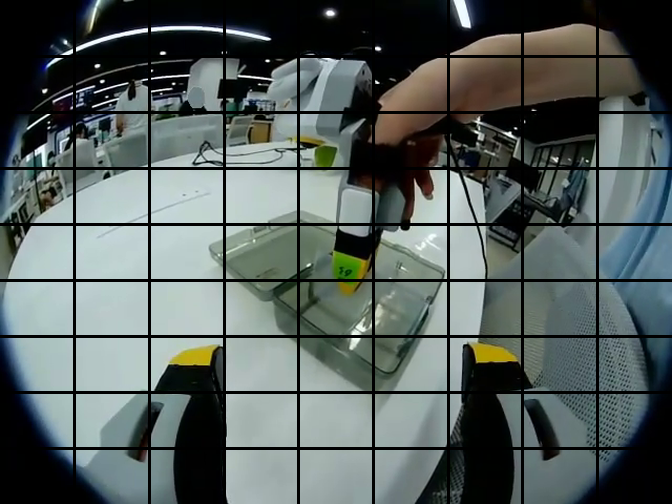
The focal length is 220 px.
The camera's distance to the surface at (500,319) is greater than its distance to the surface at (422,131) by 11 centimeters.
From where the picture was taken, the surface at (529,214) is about 205 centimeters away.
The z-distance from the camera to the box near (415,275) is 26 centimeters.
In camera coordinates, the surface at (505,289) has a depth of 27 centimeters.
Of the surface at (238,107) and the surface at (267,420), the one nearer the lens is the surface at (267,420).
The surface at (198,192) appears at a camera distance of 43 centimeters.
